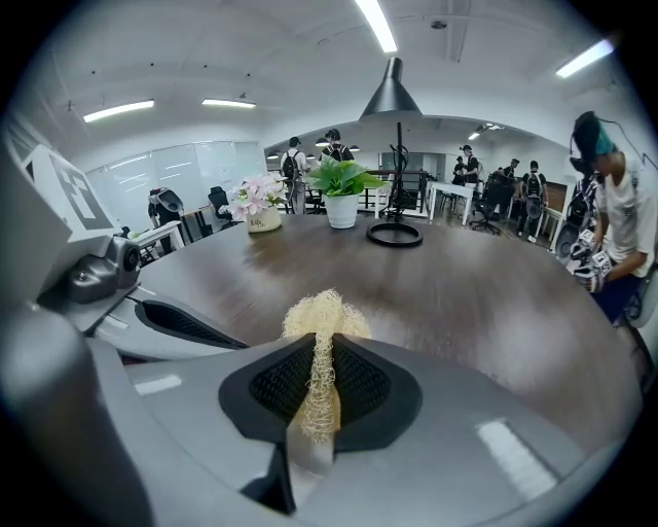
I'd like to know the distance between pixel (437, 352) and pixel (190, 179). (Unit: metres) Use a full sentence.

Measured in 3D, the distance from pixel (437, 352) to pixel (190, 179) is 4.455 m.

By what amount is pixel (273, 123) deeper than the scrubber at (321, 309) (metres)? Use a full sentence.

The distance from the camera to pixel (273, 123) exceeds that to the scrubber at (321, 309) by 3.110 m.

More than 0.06 m between the camera and pixel (465, 325)? (yes/no)

yes

